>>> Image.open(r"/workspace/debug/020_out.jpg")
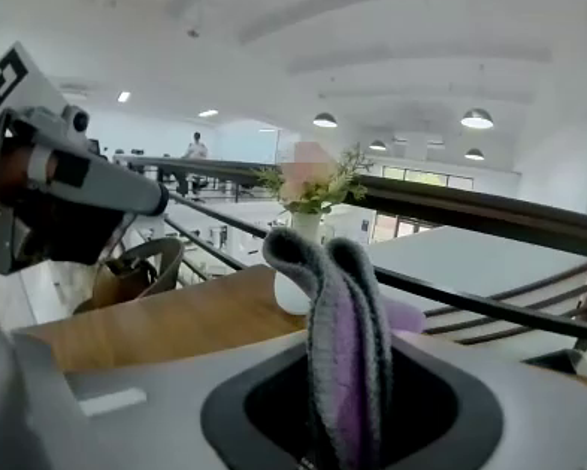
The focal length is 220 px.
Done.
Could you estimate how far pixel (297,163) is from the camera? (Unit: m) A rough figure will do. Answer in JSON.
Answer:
{"value_m": 0.3}
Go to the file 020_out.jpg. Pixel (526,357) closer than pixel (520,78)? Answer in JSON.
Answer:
{"value": true}
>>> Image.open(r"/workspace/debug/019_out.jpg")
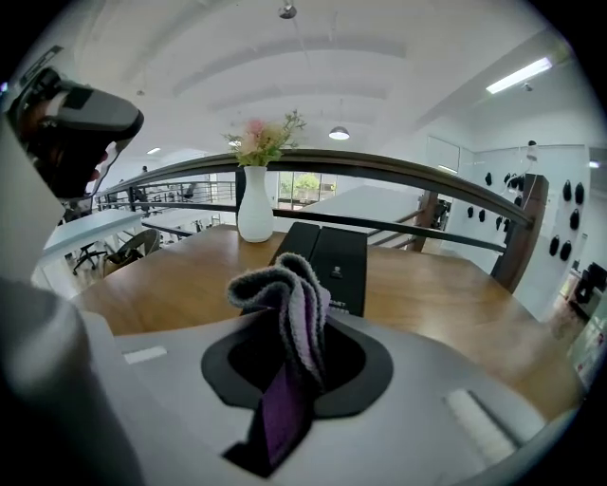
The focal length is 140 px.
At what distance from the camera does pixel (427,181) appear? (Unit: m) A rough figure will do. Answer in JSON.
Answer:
{"value_m": 0.4}
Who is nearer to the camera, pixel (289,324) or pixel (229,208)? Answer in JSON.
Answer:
{"value": "pixel (289,324)"}
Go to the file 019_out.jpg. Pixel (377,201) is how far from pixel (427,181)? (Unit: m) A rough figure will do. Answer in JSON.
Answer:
{"value_m": 1.5}
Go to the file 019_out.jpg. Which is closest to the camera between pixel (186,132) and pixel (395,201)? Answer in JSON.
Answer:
{"value": "pixel (395,201)"}
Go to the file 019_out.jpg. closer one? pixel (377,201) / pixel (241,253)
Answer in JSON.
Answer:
{"value": "pixel (241,253)"}
